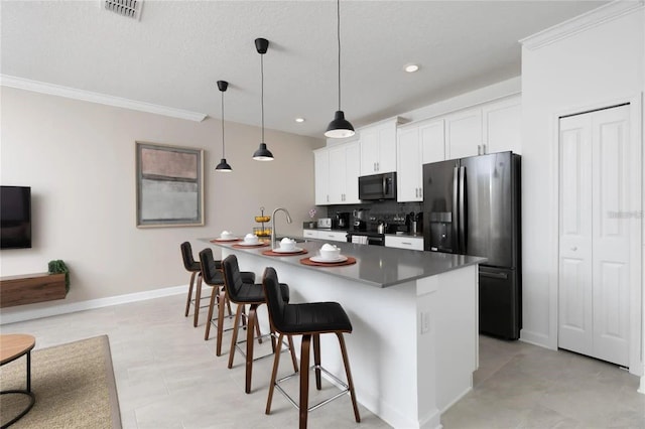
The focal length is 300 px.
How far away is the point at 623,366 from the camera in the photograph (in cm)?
233

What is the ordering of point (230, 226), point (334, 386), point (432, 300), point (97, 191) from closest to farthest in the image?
point (432, 300) → point (334, 386) → point (97, 191) → point (230, 226)

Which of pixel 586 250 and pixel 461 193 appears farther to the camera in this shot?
pixel 461 193

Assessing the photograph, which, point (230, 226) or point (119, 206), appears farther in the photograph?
point (230, 226)

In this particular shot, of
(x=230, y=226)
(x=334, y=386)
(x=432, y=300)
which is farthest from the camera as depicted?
(x=230, y=226)

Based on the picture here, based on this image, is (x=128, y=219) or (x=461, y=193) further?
(x=128, y=219)

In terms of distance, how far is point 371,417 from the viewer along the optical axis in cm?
183

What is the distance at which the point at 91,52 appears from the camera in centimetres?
296

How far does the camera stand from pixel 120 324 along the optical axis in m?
3.46

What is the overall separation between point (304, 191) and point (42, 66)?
4.12 meters

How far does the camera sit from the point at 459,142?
3740mm

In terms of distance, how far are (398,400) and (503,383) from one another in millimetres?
969

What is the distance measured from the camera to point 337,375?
2219mm

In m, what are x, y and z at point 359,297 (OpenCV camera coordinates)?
(0.24, 0.54, 1.97)

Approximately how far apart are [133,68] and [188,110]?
135 centimetres

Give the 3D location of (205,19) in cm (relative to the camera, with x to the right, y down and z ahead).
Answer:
(-96, -159, 247)

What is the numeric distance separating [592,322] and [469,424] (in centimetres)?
157

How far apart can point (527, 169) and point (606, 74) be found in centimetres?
89

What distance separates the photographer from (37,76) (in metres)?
3.46

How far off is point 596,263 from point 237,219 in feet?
15.4

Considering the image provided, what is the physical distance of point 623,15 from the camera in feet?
7.57

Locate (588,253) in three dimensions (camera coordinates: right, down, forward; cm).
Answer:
(219, 32, 251)

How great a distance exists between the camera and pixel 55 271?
367 centimetres
